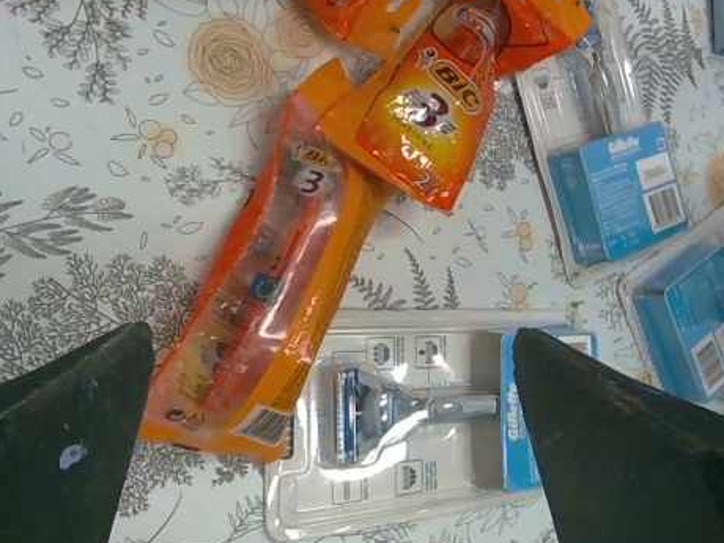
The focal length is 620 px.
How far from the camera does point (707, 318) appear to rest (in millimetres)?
399

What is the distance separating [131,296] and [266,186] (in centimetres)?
7.4

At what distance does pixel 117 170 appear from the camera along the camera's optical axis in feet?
0.833

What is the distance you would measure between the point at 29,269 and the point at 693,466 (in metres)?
0.235

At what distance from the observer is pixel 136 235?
256 mm

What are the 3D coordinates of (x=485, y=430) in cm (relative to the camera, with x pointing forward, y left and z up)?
(33.3, -6.6, -8.5)

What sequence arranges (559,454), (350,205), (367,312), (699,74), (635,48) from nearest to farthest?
(559,454) < (350,205) < (367,312) < (635,48) < (699,74)

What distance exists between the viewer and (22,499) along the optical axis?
8.8 cm

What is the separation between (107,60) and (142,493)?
0.182m

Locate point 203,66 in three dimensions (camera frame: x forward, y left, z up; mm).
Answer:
(275, 72, 92)

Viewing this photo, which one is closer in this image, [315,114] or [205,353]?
[205,353]

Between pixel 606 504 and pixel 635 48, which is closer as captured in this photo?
pixel 606 504

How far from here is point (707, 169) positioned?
445 millimetres

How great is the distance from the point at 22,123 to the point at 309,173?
0.116 meters

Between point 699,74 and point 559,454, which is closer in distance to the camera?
point 559,454

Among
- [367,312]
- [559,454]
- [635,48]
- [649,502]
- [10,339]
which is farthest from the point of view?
[635,48]

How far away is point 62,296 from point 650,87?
38.7 centimetres

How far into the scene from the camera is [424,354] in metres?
0.321

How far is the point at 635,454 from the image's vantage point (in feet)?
0.299

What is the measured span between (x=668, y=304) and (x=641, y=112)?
0.425ft

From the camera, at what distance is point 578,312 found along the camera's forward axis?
375 mm

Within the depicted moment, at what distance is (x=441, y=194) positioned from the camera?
0.950ft

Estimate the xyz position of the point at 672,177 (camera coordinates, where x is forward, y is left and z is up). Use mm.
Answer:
(391, -194, 59)
